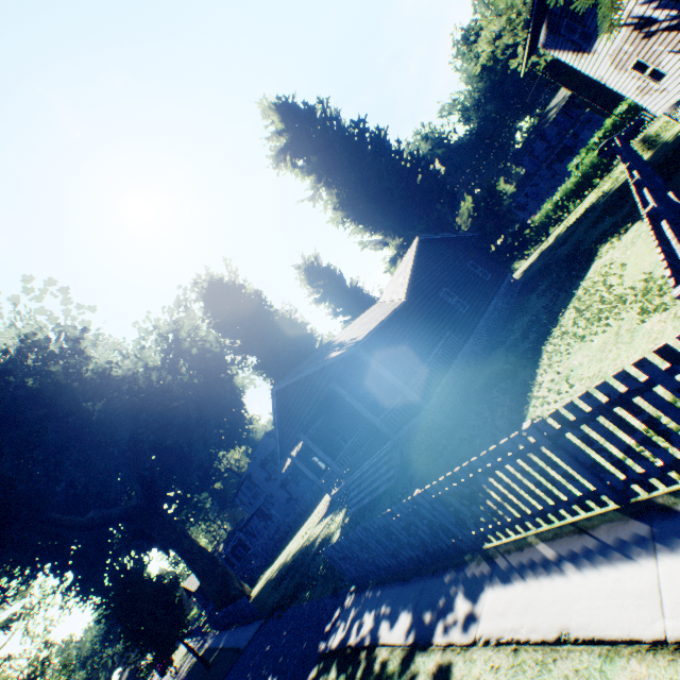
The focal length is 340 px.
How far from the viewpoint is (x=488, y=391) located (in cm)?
1129

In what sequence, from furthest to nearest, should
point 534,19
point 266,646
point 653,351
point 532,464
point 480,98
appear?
point 480,98 → point 534,19 → point 266,646 → point 532,464 → point 653,351

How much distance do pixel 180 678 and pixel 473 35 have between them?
121m

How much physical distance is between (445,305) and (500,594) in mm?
14291

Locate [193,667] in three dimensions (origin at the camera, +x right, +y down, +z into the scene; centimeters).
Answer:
(-1065, 2389, 2478)

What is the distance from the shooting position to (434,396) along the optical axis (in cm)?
1287

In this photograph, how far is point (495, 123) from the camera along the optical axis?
2933 inches

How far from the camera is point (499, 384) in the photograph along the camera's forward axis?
431 inches

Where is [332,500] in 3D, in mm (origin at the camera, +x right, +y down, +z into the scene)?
(-611, 12339, 26062)

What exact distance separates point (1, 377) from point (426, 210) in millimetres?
28536

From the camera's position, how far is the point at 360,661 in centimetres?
594

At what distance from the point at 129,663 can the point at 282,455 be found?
490 inches

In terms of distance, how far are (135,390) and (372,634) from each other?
86.4 ft

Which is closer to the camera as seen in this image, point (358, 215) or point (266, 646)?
point (266, 646)

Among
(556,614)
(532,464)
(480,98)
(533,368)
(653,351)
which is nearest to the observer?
(653,351)

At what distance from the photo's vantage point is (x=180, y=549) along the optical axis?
92.2ft

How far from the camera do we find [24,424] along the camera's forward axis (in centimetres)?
1939

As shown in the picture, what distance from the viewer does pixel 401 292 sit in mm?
16453

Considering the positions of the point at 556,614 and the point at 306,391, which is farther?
the point at 306,391

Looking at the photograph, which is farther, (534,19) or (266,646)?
(534,19)

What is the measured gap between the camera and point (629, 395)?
3254mm

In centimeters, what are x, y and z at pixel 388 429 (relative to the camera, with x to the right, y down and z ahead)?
(201, 374, 1415)

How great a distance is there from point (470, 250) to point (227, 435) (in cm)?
2451
